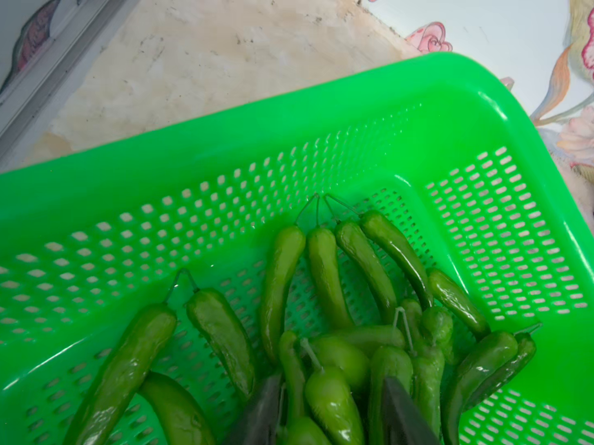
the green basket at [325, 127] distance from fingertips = 10.9 cm.
